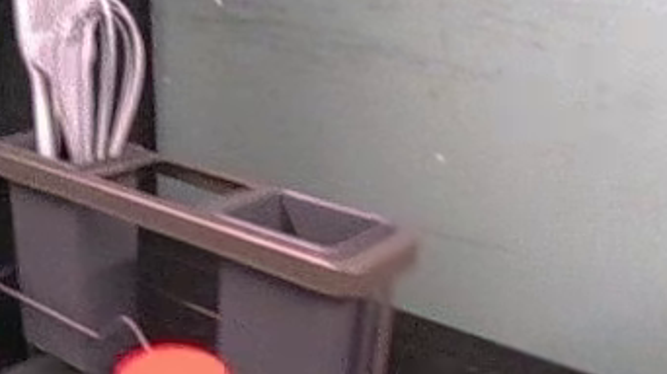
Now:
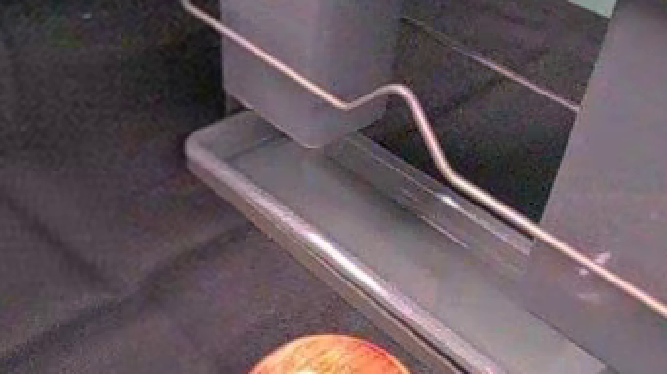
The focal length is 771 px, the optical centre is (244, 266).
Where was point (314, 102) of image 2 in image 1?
[81, 337]
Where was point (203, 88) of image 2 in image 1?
[10, 341]
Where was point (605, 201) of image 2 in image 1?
[242, 370]
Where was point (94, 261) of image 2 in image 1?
out of view
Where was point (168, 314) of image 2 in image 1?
out of view
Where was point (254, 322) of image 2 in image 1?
out of view
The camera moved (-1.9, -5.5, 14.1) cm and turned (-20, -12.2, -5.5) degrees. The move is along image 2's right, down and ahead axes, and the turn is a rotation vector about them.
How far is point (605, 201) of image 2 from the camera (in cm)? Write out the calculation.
Match in image 1: (242, 370)
Lens distortion: small
With the camera's turn undone = (242, 370) rotated by (20, 12.2, 5.5) degrees = (414, 104)
Shift in x = 414 - 605 = -191 px
Pixels from centre = 414 - 244 = 170 px
Depth = (focal length * move right - pixels from centre * move ahead) / shift = (771 * (-1.9) - 170 * 14.1) / (-191) = (-1464.9 - 2397) / (-191) = -3861.9 / (-191) = 20.2 cm
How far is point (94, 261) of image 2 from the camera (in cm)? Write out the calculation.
Match in image 1: out of view, so can't triangulate
Depth ≈ 31.6 cm
